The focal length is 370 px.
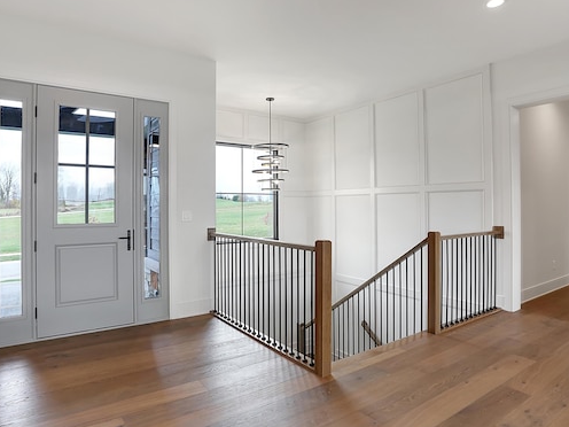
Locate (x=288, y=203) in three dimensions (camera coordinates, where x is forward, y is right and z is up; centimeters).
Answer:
(695, 6, 19)

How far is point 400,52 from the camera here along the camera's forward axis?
4.12 meters

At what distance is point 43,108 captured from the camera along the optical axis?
3.32 metres

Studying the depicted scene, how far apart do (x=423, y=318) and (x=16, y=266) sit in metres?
4.96

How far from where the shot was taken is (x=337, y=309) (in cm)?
668

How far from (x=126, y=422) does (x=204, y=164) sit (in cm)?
274

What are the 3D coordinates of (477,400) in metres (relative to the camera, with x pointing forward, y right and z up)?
(2.45, 1.22, -1.18)

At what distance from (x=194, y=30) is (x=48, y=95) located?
4.91ft

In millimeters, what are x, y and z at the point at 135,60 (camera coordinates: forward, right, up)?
(3764, -1551, 1597)

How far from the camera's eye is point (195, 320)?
3981 millimetres

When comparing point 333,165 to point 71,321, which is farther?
point 333,165

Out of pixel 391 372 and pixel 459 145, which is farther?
pixel 459 145

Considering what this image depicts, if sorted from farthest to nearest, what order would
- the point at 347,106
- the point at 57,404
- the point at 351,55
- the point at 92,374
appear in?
the point at 347,106
the point at 351,55
the point at 92,374
the point at 57,404

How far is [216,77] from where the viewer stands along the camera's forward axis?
182 inches

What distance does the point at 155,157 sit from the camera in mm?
3935

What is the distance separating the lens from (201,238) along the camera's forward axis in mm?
4202

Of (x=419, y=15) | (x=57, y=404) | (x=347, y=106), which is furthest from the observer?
(x=347, y=106)

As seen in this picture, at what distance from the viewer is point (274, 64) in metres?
4.37

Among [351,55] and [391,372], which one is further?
[351,55]

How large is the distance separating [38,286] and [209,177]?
199 centimetres

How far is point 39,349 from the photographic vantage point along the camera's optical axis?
3171mm

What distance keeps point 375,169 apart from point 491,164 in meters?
1.73

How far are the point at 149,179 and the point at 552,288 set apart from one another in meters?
5.61
